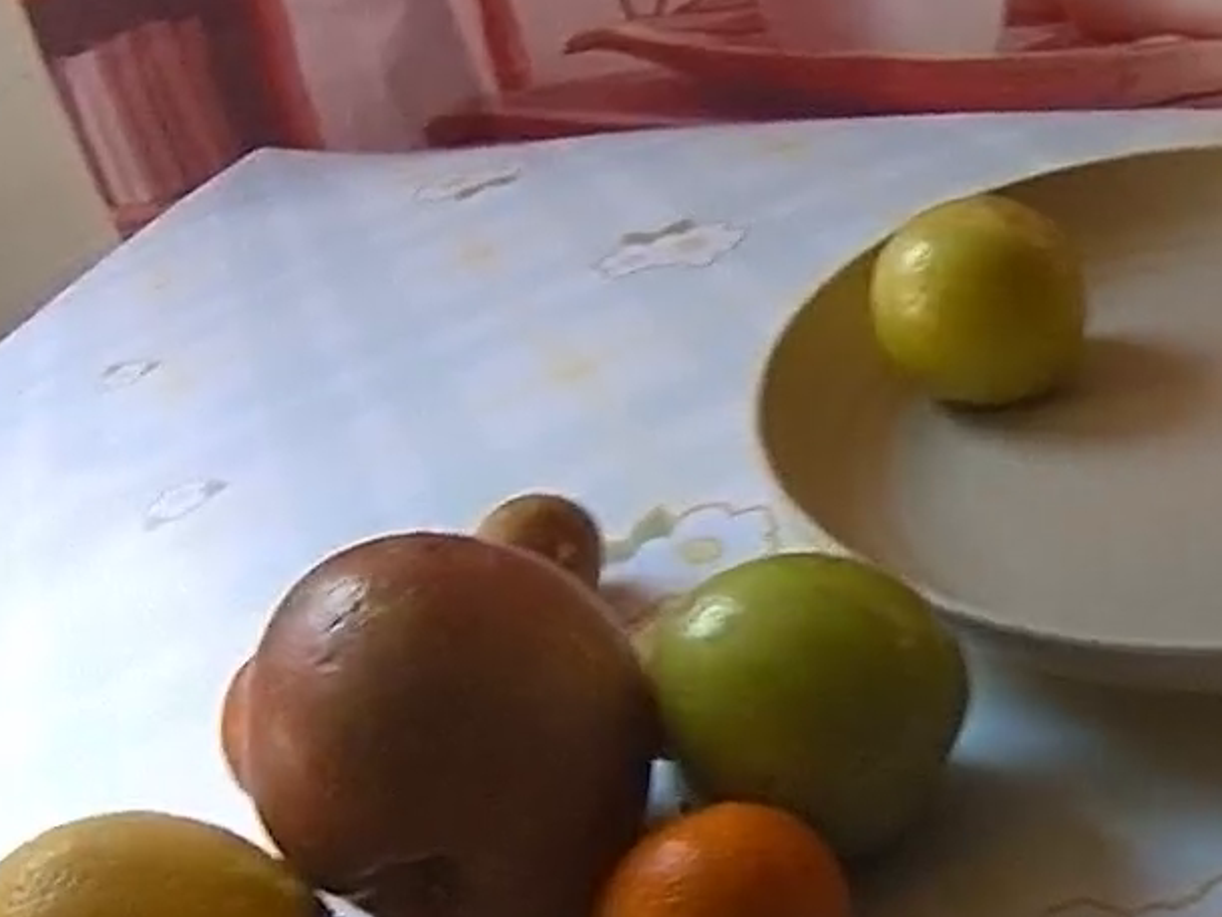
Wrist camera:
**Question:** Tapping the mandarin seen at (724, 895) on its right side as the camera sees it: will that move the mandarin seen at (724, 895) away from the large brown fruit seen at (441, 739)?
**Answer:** No.

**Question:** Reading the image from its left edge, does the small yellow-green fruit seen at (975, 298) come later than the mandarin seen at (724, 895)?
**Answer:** Yes.

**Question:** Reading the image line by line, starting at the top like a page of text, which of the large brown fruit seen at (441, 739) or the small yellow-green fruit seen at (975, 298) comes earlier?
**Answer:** The small yellow-green fruit.

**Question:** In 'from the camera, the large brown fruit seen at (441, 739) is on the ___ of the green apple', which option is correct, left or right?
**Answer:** Left.

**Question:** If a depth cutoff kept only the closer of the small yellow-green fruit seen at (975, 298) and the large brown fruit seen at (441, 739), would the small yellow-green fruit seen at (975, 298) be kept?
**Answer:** No.

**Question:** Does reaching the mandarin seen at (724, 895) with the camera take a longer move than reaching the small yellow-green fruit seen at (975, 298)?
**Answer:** No.

